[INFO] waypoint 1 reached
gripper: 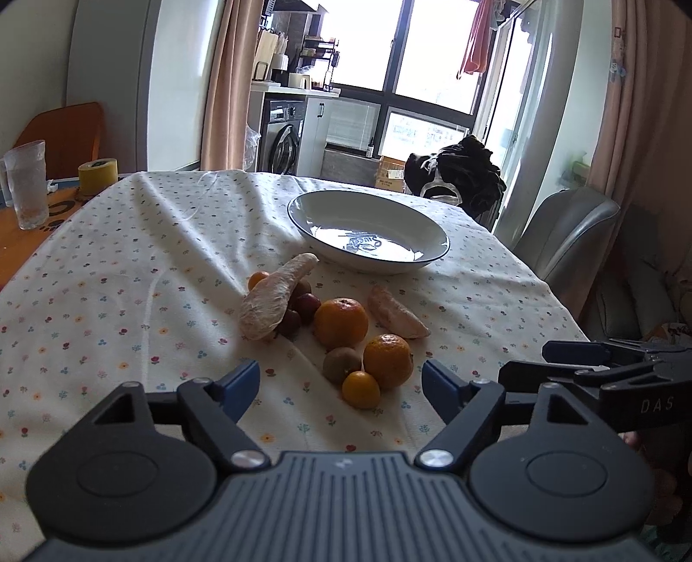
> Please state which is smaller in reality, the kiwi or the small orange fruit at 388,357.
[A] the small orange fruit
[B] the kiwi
B
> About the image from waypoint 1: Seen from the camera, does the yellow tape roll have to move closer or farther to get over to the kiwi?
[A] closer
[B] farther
A
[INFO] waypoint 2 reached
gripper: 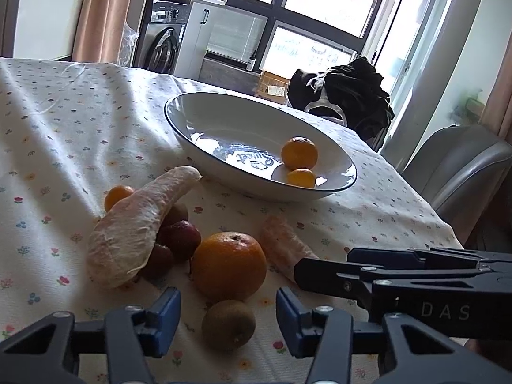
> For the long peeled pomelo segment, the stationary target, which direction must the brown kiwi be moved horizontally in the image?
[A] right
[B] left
B
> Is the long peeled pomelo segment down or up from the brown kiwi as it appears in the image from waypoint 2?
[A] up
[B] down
A
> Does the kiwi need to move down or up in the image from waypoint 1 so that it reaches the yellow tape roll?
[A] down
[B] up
B
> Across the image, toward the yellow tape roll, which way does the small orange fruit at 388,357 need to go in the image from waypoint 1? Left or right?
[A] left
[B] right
A
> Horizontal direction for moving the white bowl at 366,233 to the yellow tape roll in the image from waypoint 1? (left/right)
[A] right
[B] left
B
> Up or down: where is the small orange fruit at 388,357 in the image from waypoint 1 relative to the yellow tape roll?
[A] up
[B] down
B
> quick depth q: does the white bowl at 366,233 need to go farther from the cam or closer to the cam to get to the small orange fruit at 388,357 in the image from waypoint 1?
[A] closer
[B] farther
A
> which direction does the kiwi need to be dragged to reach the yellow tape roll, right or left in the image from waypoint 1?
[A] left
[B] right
A
